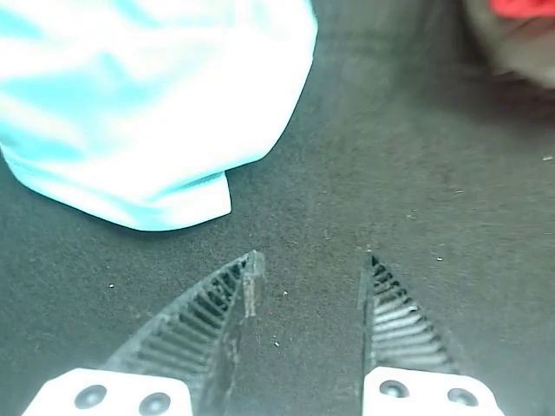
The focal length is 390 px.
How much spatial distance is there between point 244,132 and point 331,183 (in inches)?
2.08

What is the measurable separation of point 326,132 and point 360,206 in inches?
1.65

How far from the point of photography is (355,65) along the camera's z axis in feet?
0.656

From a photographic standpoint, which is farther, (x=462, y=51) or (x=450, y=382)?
(x=462, y=51)

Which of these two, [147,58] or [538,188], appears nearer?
[147,58]

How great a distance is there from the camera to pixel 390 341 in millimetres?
89

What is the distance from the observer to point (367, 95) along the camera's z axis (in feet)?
0.660

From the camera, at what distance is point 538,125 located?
21.2 centimetres

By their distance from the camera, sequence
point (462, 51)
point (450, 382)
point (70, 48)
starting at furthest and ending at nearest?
point (462, 51) → point (70, 48) → point (450, 382)

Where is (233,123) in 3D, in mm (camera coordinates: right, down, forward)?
(-18, -36, 179)

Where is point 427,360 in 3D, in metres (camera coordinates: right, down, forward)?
(0.033, 0.034, 0.084)

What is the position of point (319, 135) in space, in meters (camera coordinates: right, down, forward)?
(0.024, -0.034, 0.199)

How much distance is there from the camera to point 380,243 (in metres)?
0.204

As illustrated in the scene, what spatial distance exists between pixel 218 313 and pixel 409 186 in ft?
0.456

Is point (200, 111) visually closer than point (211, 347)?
No

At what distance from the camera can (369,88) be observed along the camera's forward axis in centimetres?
20.1

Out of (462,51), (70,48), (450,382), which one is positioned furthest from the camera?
(462,51)

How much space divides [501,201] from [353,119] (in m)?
0.092

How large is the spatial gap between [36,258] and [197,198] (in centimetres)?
8.1

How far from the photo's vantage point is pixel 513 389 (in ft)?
0.707

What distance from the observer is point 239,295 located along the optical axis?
112 mm

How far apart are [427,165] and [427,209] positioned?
0.023m

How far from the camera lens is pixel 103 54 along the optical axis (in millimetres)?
166
